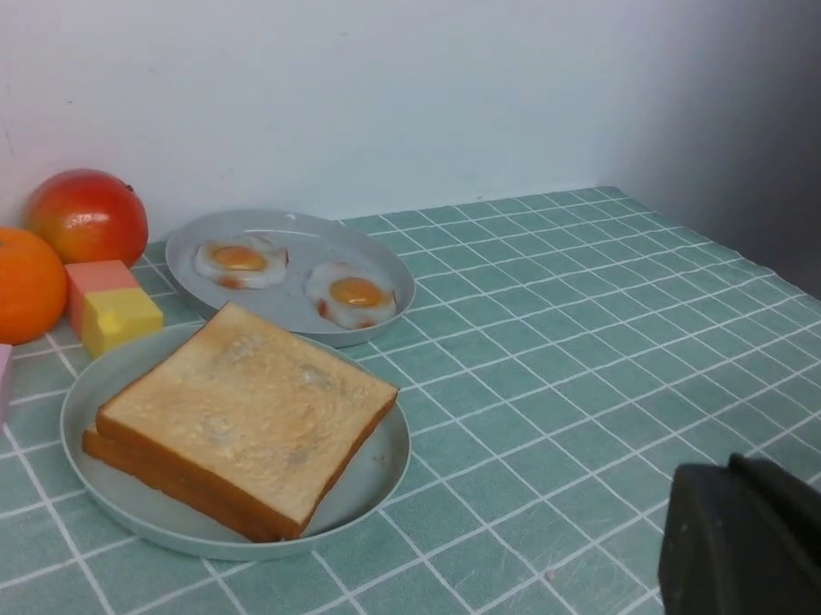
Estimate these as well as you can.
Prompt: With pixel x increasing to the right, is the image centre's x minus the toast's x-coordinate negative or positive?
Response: positive

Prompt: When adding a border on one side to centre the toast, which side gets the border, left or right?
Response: left

